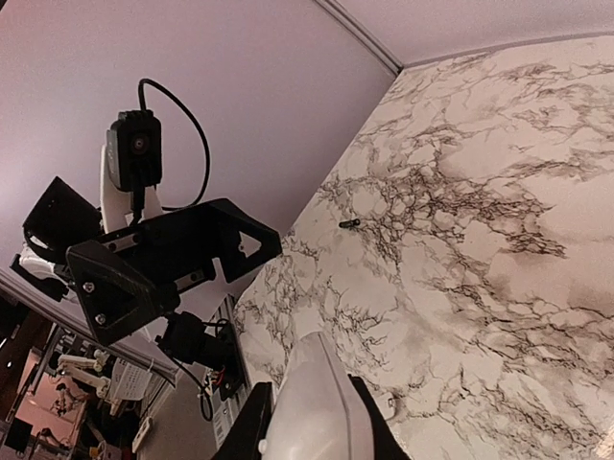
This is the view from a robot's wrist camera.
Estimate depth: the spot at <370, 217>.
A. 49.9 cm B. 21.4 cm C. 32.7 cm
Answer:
A. 49.9 cm
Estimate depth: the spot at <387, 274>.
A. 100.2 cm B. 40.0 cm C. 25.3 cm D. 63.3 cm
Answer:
B. 40.0 cm
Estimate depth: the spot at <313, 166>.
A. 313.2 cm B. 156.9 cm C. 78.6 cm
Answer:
C. 78.6 cm
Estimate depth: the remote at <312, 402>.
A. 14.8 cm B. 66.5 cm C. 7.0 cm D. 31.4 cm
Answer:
C. 7.0 cm
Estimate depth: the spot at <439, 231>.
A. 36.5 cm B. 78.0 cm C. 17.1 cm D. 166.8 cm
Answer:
A. 36.5 cm
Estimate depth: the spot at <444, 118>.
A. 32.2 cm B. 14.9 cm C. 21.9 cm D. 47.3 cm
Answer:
D. 47.3 cm
